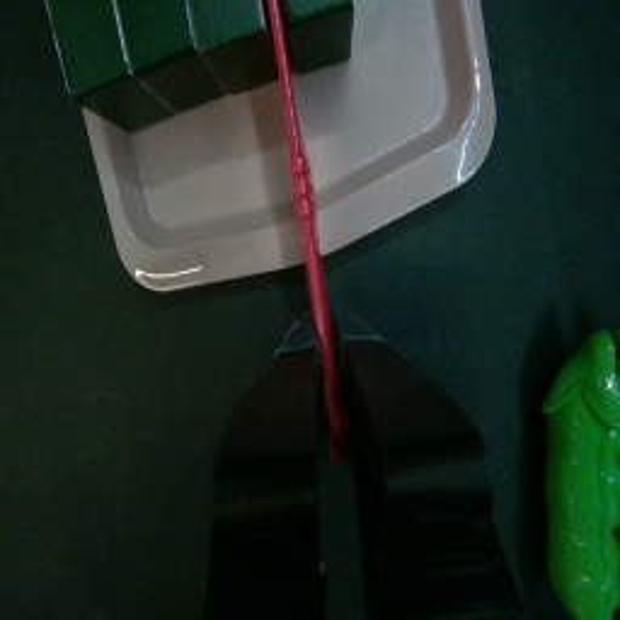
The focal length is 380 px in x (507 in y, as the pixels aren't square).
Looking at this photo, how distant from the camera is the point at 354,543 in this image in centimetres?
16.3

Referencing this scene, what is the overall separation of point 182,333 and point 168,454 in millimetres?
43

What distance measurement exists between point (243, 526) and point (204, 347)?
105 millimetres

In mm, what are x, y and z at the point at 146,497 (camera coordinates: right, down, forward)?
(-75, 65, 175)

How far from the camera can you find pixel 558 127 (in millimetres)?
149

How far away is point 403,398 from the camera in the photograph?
0.089 meters

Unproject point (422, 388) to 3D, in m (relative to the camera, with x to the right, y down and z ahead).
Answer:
(0.027, 0.014, 0.092)

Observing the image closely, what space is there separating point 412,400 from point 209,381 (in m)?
0.106

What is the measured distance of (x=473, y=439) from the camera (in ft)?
0.244

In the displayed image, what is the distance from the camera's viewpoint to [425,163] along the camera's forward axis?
14.5cm

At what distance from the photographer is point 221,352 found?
16.7 cm

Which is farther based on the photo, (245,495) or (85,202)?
(85,202)

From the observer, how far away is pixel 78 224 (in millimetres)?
168

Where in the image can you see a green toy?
(582, 485)

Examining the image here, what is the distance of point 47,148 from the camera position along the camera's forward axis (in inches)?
6.56

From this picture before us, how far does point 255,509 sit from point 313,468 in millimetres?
12

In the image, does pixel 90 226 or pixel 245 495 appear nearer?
pixel 245 495

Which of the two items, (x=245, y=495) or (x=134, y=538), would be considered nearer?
(x=245, y=495)
